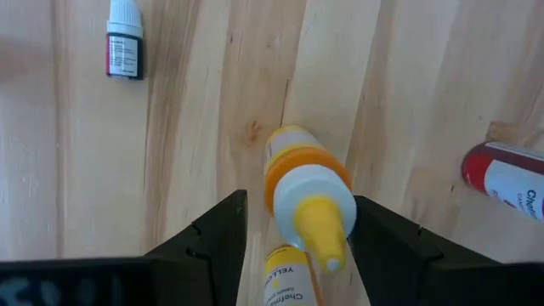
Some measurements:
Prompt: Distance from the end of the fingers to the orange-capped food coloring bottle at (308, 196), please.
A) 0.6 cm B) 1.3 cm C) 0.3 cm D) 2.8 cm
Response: D

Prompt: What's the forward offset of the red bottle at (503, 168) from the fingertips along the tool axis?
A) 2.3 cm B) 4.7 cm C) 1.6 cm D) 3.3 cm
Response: B

